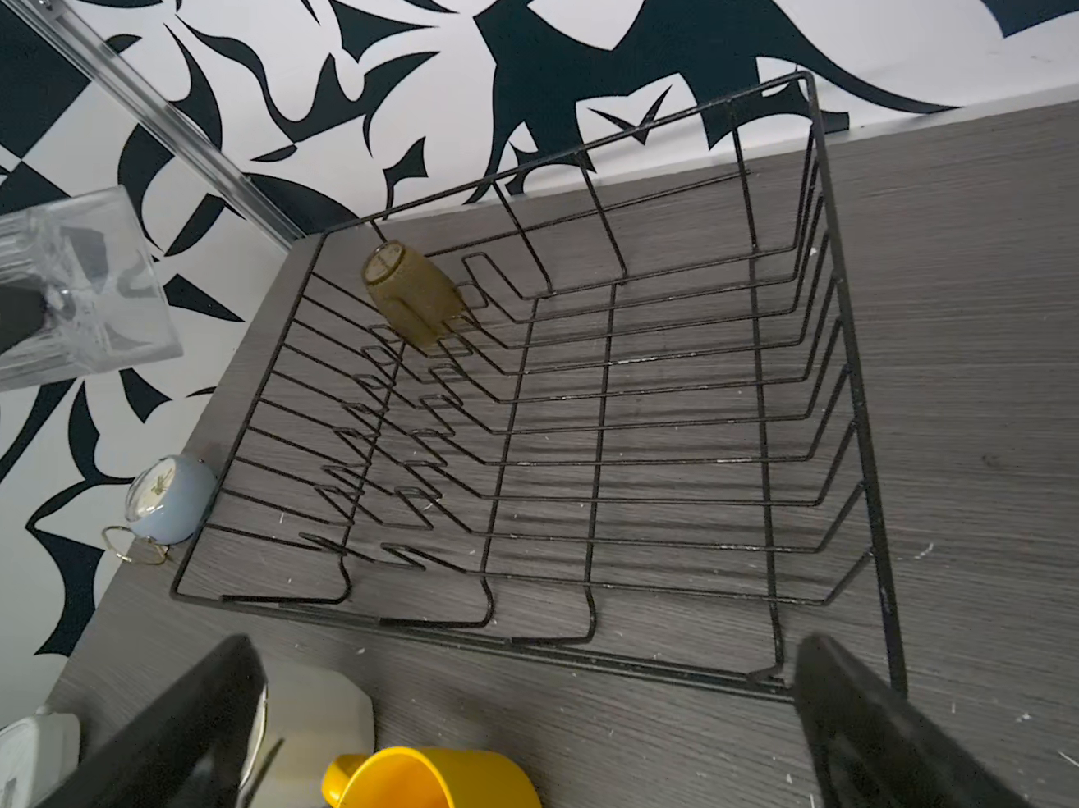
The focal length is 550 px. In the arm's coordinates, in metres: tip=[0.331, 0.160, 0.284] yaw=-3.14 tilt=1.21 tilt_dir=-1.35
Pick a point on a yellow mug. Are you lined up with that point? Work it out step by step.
Yellow mug: pixel (409, 790)
Going straight down, the gripper lands at: (783, 765)
Gap right in the image ≈ -0.190 m
Gap up in the image ≈ -0.006 m
Image right, in the arm's axes = (cos(yaw), sin(yaw)) = (cos(-3.14), sin(-3.14)) = (-1.000, -0.002)
Image up, in the arm's axes = (-sin(yaw), cos(yaw)) = (0.002, -1.000)
Move = gap right × image right + gap up × image up = -0.190 × (-1.000, -0.002) + (-0.006) × (0.002, -1.000) = (0.190, 0.006) m
Goal = tip + move = (0.331, 0.160) + (0.190, 0.006) = (0.521, 0.166) m
Distance to move = √(0.190² + 0.006²) = 0.190 m
Lined up (within 0.02 m)? 0.190 ≥ 0.02, so no
